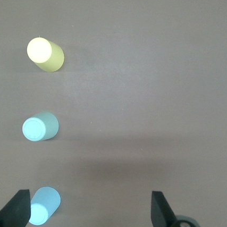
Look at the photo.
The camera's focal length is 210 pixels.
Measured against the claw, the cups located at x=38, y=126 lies left.
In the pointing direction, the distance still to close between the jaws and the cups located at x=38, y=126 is 0.31 meters.
